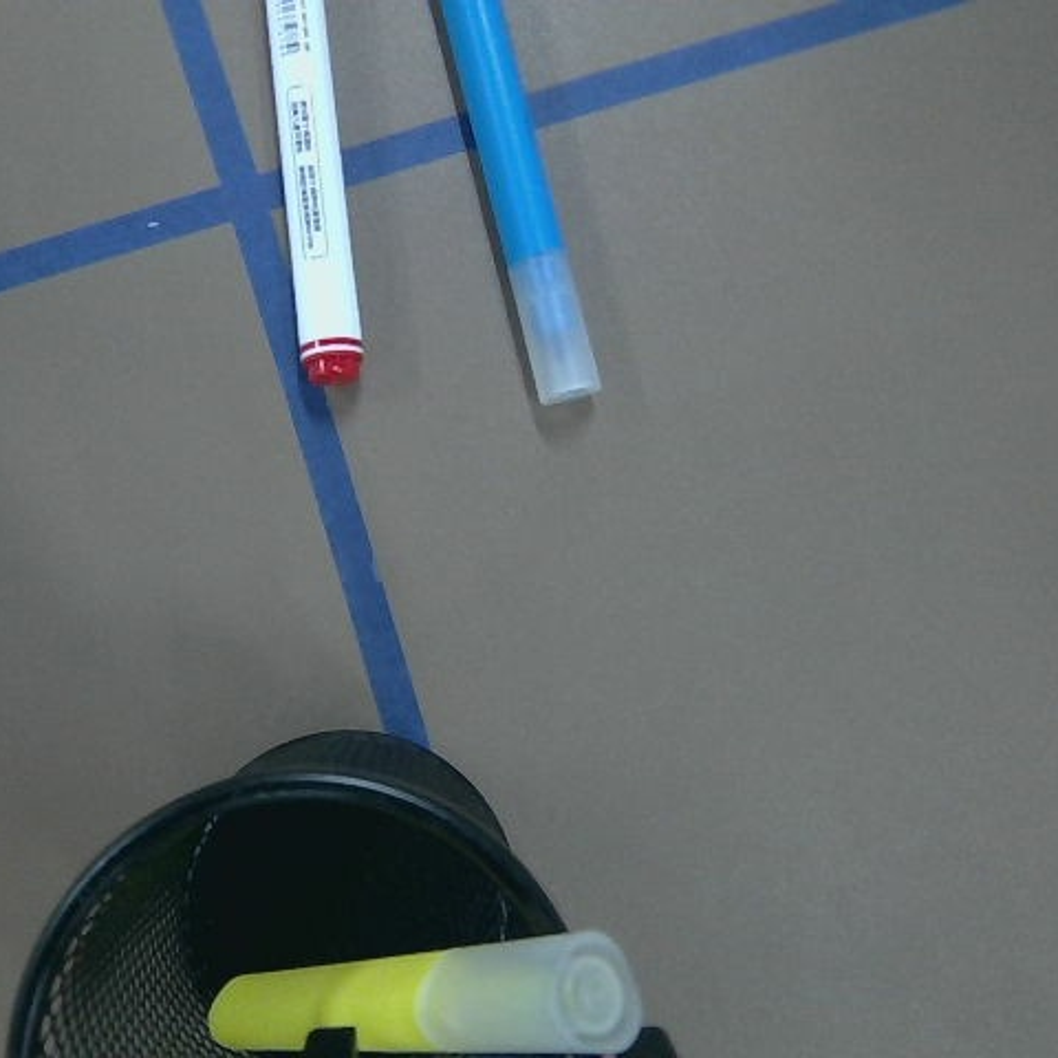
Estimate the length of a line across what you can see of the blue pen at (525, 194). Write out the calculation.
True span ~ 1.4 cm
Edge pixels: (492, 203), (547, 189)
Span in pixels = sqrt((547 - 492)**2 + (203 - 189)**2) = 57 px
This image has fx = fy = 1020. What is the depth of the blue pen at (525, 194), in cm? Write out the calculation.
Depth = focal length * true span / span in pixels = 1020 * 1.4 / 57 = 25.1 cm
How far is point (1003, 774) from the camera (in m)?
0.252
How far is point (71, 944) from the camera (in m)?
0.162
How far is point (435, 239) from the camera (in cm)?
26.5
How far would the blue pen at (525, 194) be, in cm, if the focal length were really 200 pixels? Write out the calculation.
Depth = focal length * true span / span in pixels = 200 * 1.4 / 57 = 4.9 cm
